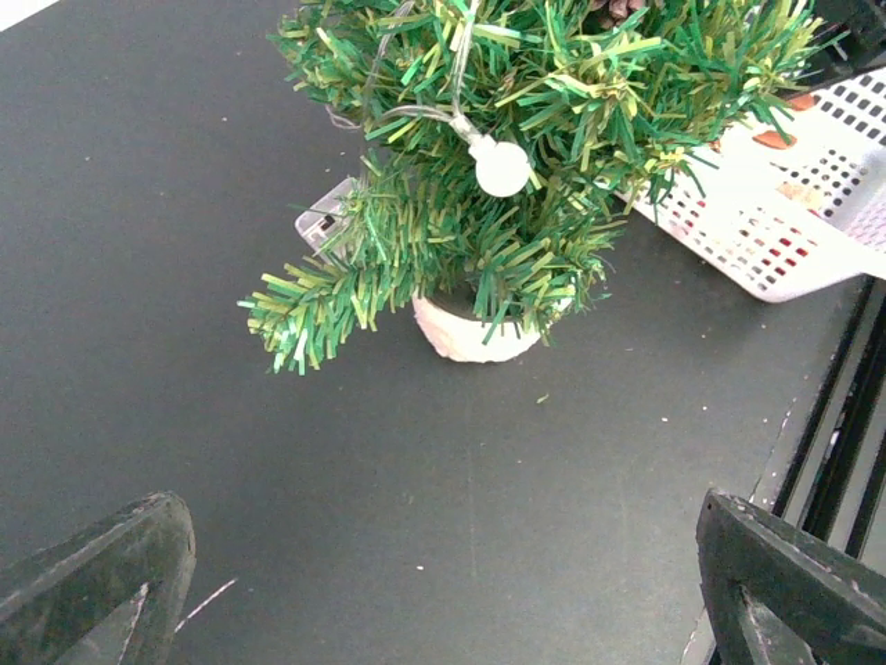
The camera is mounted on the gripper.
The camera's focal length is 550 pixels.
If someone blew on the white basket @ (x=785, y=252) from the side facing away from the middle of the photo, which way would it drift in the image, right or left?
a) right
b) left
b
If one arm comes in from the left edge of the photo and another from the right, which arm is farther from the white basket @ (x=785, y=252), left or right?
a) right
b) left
b
